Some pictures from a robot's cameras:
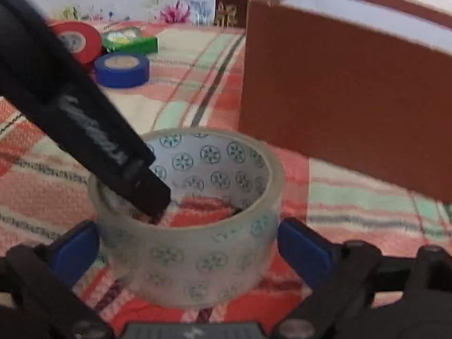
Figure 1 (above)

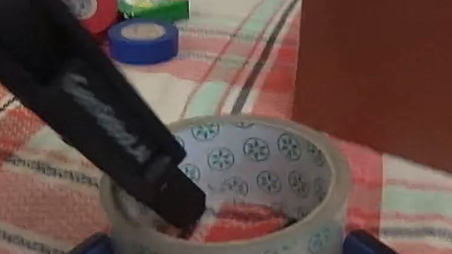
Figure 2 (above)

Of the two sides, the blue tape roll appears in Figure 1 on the left.
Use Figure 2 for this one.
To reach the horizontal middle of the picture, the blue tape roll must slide right.
